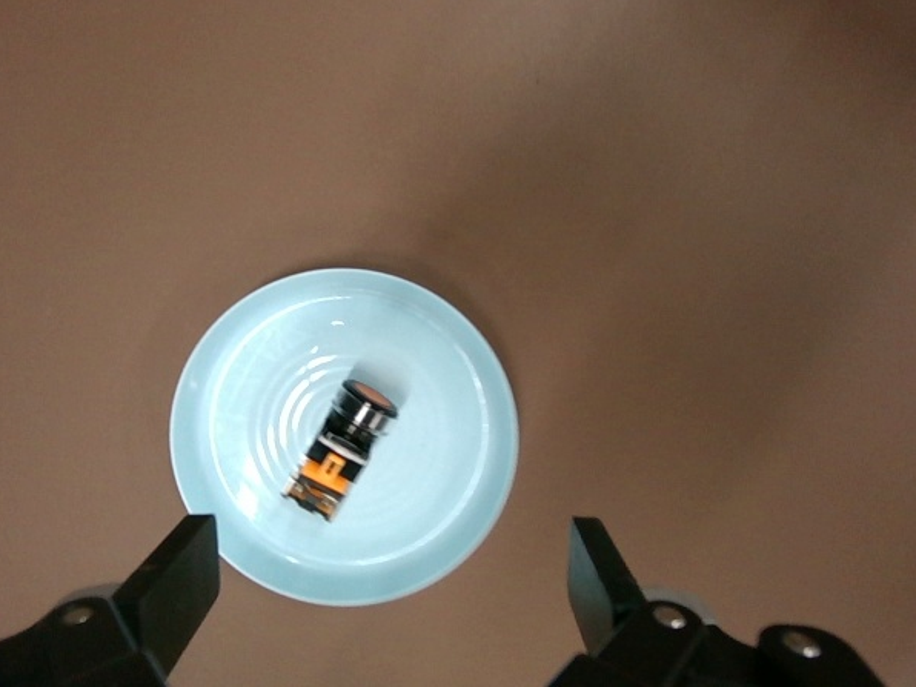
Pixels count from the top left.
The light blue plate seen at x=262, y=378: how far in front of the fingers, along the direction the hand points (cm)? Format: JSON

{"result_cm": 16}

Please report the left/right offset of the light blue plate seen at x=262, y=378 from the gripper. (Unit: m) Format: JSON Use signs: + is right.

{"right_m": -0.08}

